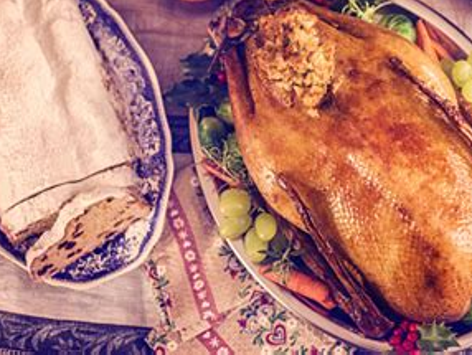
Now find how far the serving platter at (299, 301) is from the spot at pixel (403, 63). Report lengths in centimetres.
roughly 27.4 centimetres
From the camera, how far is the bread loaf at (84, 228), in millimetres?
roughly 1132 millimetres
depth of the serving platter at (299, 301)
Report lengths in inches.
roughly 45.5 inches
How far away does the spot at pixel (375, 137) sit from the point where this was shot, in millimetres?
roughly 1040 millimetres
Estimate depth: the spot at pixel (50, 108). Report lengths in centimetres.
roughly 111.4 centimetres
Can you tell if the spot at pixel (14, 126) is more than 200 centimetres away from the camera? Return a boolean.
false
